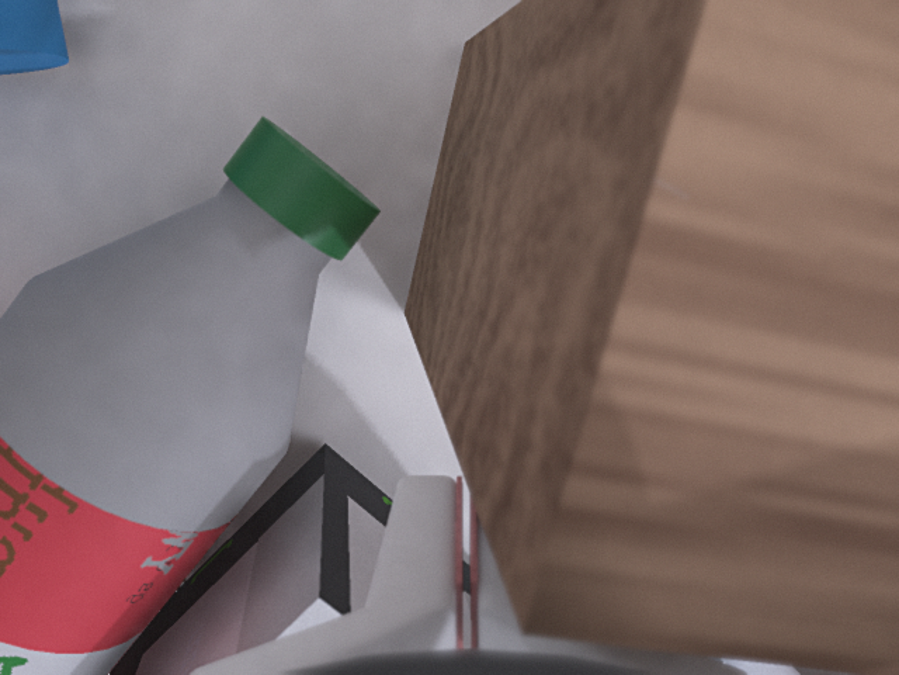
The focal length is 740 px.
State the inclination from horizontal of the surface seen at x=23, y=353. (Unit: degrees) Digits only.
43

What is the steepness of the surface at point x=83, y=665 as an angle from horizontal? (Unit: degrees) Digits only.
46

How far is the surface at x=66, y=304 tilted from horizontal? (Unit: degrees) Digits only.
53

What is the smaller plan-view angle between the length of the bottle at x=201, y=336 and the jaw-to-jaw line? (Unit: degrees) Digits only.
50

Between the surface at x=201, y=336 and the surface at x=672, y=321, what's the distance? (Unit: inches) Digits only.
3.8

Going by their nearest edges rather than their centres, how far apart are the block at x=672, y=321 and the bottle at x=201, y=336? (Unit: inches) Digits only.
0.5

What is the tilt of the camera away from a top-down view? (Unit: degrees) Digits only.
17

